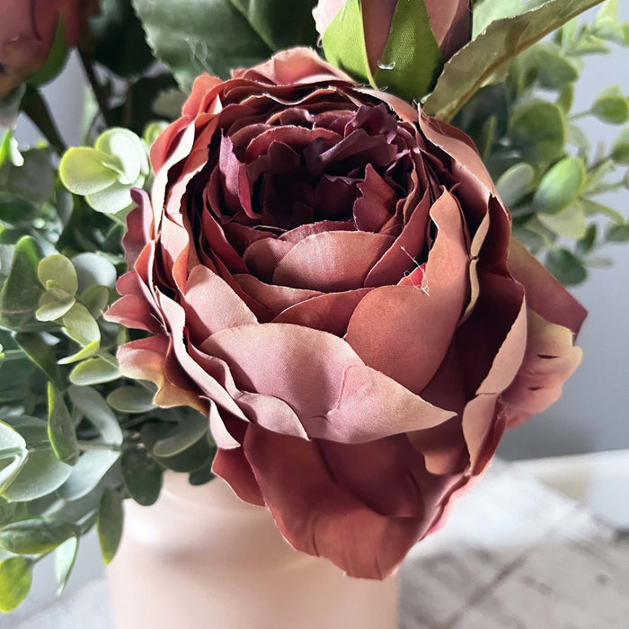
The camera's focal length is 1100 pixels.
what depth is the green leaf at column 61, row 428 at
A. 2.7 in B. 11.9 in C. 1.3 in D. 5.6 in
B
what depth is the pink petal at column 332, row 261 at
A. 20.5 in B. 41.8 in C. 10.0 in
C
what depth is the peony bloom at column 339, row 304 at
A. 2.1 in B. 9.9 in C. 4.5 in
B
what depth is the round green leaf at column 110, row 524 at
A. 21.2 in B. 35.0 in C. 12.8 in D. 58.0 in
C
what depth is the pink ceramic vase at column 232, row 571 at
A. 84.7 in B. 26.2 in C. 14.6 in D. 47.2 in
C
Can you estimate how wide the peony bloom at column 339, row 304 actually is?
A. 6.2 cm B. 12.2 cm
B
